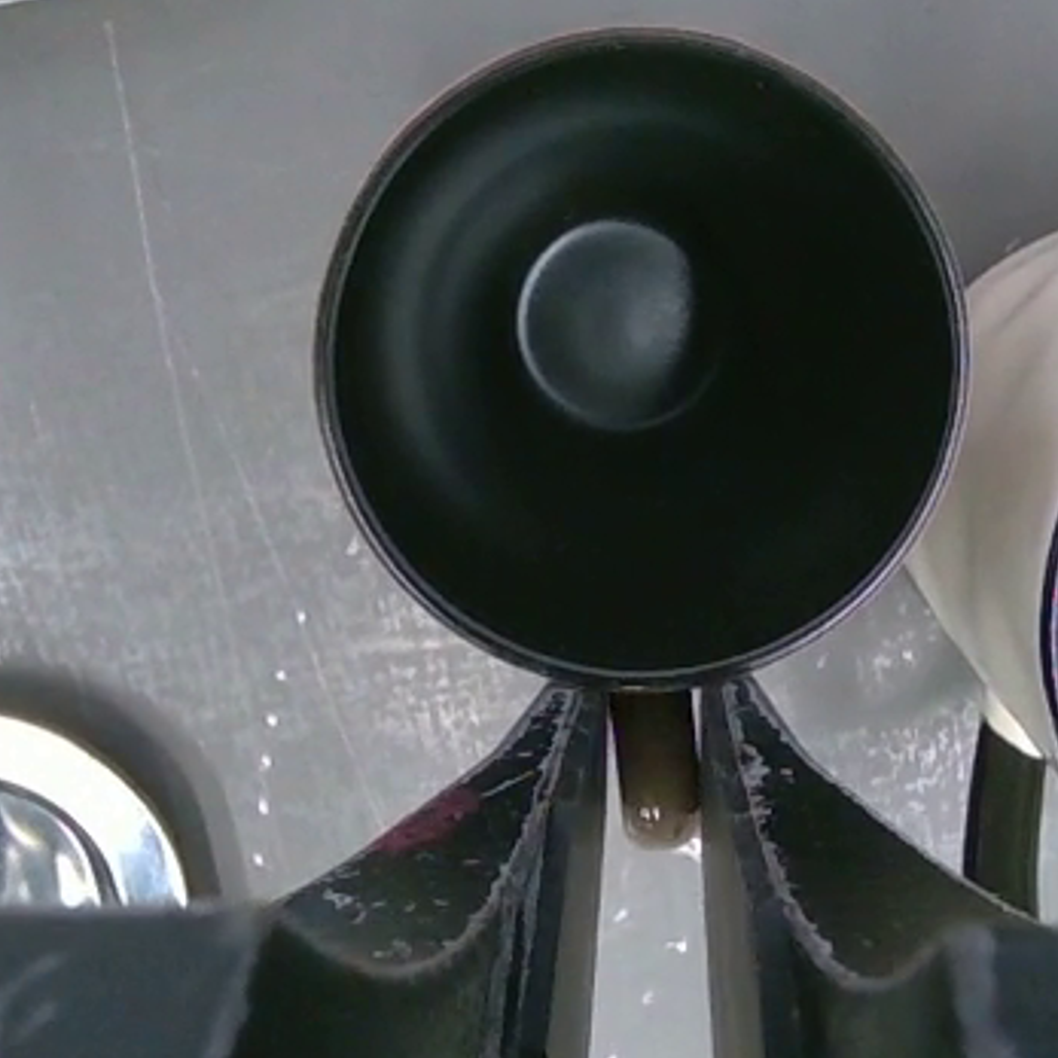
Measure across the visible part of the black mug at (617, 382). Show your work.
Physical size ≈ 6.9 cm
Edges: (413, 593), (867, 125)
Size in pixels = sqrt((867 - 413)^2 + (593 - 125)^2) = 652 px
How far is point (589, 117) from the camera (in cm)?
13.2
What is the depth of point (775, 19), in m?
0.196
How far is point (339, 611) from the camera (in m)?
0.212
